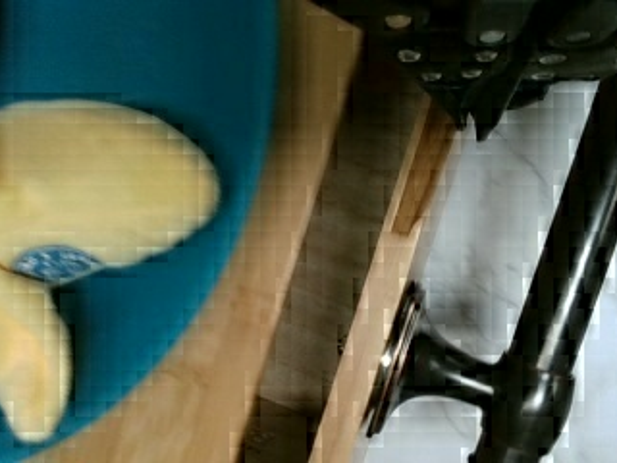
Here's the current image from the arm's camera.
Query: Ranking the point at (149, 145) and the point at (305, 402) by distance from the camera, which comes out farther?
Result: The point at (305, 402)
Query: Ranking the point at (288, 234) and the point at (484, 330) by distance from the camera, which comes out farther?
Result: The point at (484, 330)
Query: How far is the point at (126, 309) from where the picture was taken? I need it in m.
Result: Approximately 0.171m
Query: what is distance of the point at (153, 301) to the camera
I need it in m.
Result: Approximately 0.166m
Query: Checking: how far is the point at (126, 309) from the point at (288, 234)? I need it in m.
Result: Approximately 0.049m
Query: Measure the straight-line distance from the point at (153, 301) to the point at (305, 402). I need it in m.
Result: Approximately 0.143m
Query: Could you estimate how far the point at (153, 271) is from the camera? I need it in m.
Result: Approximately 0.168m
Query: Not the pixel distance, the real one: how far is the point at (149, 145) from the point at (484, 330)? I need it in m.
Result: Approximately 0.175m
